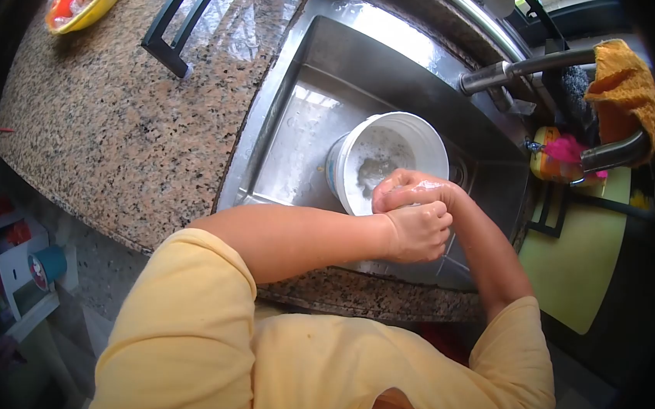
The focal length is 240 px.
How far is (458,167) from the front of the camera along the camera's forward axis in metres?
0.665

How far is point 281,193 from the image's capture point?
53.0 centimetres

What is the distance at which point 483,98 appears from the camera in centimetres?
39.5

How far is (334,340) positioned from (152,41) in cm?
35.6

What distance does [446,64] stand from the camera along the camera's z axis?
1.183 ft

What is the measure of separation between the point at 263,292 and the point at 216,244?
9.12 inches

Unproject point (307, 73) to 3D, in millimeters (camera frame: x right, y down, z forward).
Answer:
(-45, -319, 514)

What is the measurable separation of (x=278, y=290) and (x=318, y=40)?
1.525 ft

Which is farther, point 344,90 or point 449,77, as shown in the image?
point 344,90

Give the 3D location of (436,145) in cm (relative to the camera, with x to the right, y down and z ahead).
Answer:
(21.0, -11.0, 41.0)

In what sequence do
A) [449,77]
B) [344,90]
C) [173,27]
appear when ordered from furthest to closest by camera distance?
[344,90] → [449,77] → [173,27]

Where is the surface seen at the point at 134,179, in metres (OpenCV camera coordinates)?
(-0.295, -0.036, 0.273)

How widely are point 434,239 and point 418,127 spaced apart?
0.235 metres

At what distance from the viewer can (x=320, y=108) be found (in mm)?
527

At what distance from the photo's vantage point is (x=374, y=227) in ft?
0.894

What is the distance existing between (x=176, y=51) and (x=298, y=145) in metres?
0.342

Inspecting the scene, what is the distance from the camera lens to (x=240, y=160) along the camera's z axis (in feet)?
1.025

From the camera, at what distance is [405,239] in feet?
0.931

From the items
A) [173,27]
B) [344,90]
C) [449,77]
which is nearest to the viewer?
[173,27]

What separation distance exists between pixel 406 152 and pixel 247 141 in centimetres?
34.5

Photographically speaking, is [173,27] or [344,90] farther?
[344,90]

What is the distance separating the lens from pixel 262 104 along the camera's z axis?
0.303 m
